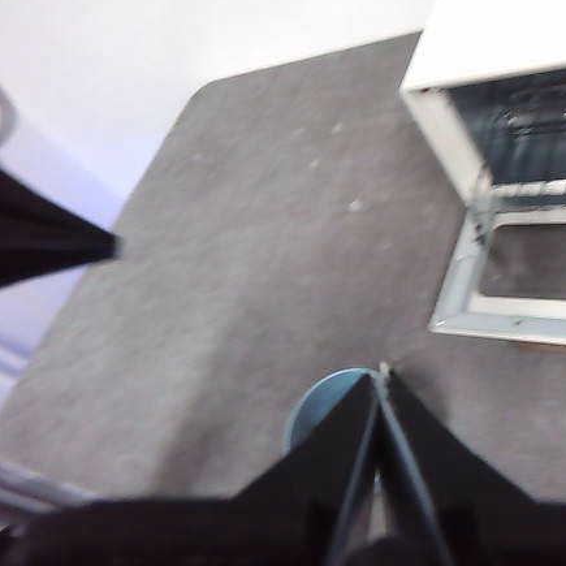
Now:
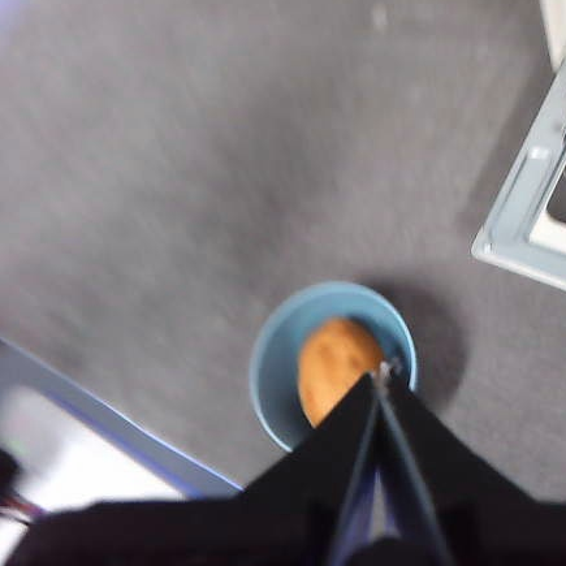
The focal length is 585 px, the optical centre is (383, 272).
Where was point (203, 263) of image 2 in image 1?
[245, 398]
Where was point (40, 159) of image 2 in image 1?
[121, 355]
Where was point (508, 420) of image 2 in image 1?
[485, 453]
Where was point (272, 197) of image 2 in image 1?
[292, 338]
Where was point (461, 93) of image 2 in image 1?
[415, 238]
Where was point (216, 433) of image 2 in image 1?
hidden
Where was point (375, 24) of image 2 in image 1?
[352, 211]
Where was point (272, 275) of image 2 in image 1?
[297, 392]
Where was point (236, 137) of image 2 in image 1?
[263, 304]
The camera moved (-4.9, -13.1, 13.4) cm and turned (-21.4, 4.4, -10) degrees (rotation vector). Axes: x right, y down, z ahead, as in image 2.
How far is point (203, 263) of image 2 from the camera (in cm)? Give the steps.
In image 1: (245, 398)
Lens distortion: small
With the camera's turn undone = (245, 398) rotated by (21.4, -4.4, 10) degrees = (196, 147)
Shift in y = 147 - 263 = -116 px
Pixels from centre = 147 - 272 = -125 px
Depth = (focal length * move down - pixels from centre * move ahead) / shift = (585 * (-13.1) - (-125) * 13.4) / (-116) = (-7663.5 - (-1675)) / (-116) = -5988.5 / (-116) = 51.6 cm
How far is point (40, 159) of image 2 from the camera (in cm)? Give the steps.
In image 1: (121, 355)
Lens distortion: small
With the camera's turn undone = (121, 355) rotated by (21.4, -4.4, 10) degrees = (64, 78)
Shift in y = 78 - 159 = -81 px
Pixels from centre = 78 - 272 = -194 px
Depth = (focal length * move down - pixels from centre * move ahead) / shift = (585 * (-13.1) - (-194) * 13.4) / (-81) = (-7663.5 - (-2599.6)) / (-81) = -5063.9 / (-81) = 62.5 cm
